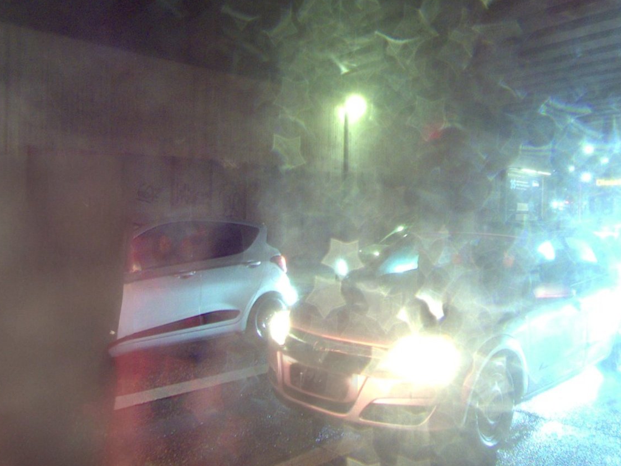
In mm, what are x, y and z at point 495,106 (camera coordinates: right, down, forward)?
(6669, -4397, 20138)

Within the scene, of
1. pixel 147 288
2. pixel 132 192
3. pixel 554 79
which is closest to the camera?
pixel 147 288

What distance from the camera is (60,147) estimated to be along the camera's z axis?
10.6m

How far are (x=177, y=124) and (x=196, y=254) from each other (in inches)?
292

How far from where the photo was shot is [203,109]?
1302 cm

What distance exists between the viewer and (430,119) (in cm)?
1988

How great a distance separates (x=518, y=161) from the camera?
81.8 feet

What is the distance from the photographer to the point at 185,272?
5575 mm

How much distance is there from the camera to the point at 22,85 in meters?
10.1

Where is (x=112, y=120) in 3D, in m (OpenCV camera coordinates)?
(-4.17, -2.29, 11.33)

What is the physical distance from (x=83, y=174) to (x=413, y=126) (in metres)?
11.9

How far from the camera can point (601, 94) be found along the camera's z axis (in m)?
18.3

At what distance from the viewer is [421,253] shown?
5.41 m

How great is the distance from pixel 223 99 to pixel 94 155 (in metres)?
3.61

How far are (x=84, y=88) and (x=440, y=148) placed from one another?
44.1 ft

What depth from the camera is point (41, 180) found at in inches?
409

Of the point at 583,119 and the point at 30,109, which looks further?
the point at 583,119

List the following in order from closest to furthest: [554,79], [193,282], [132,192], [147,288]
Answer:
[147,288] < [193,282] < [132,192] < [554,79]

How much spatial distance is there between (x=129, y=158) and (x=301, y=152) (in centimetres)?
521

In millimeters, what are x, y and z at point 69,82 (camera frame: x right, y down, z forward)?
(-4838, -2889, 10681)

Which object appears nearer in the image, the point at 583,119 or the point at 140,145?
the point at 140,145

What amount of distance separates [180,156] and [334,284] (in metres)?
8.74

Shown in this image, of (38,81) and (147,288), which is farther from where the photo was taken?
(38,81)
